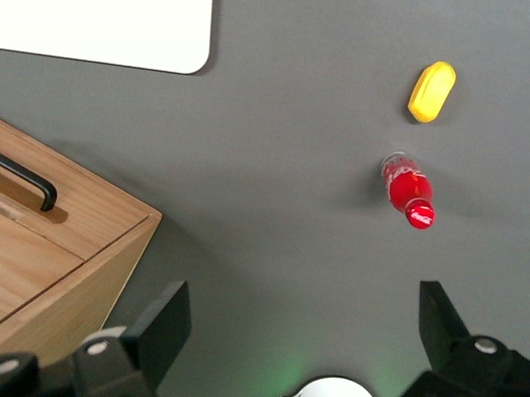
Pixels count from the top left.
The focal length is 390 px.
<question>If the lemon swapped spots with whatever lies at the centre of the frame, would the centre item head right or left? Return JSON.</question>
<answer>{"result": "right"}</answer>
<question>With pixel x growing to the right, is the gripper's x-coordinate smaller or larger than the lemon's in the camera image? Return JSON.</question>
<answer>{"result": "smaller"}</answer>
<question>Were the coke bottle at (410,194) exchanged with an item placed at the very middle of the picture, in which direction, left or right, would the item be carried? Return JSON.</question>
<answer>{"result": "right"}</answer>
